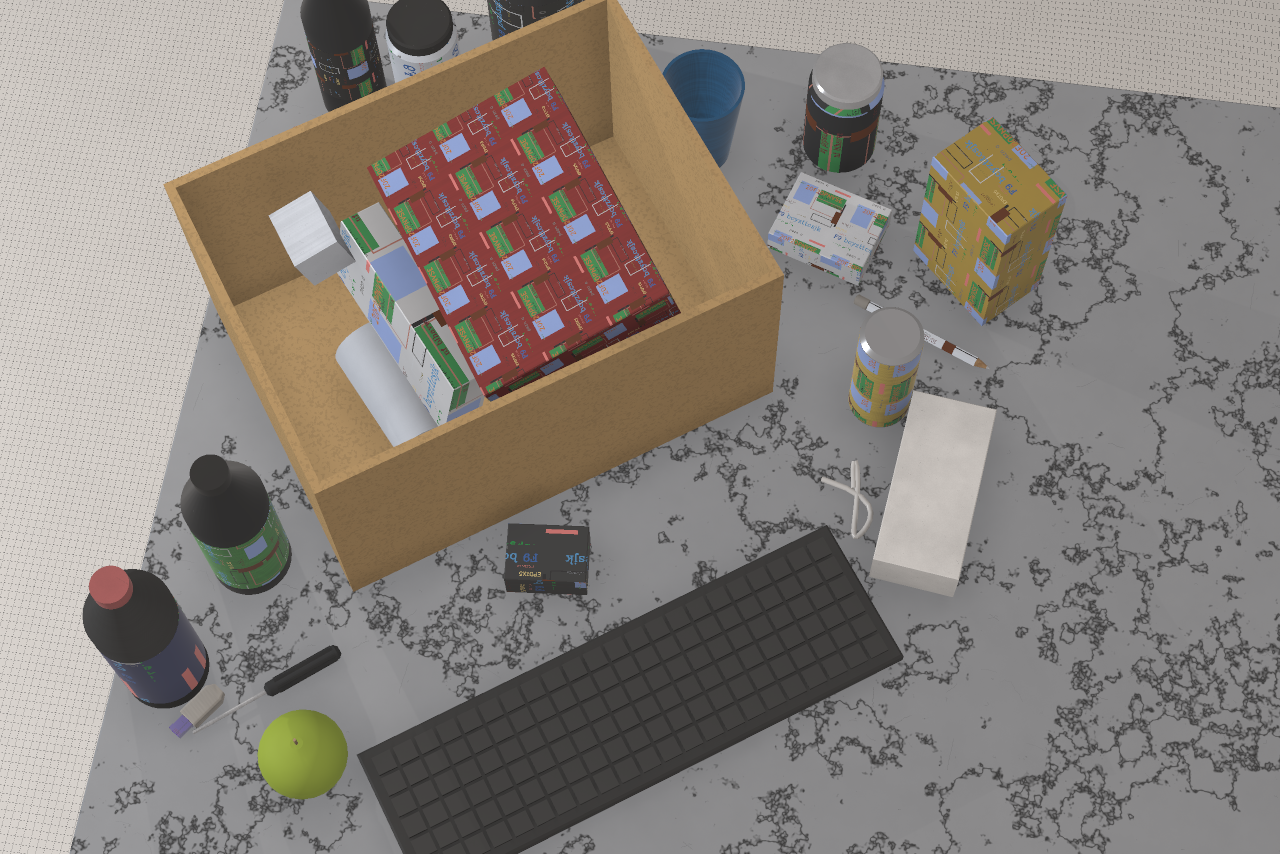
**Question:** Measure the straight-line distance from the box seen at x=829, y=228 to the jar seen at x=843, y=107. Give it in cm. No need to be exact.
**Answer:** approx. 11 cm

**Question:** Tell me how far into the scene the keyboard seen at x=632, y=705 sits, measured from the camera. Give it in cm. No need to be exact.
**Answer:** approx. 180 cm

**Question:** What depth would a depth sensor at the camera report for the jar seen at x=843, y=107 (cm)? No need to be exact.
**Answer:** approx. 191 cm

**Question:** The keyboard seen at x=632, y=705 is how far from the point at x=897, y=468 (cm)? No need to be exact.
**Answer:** approx. 30 cm

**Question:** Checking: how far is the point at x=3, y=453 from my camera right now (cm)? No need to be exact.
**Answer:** approx. 258 cm

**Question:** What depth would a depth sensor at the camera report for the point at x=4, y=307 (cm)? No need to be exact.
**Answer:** approx. 265 cm

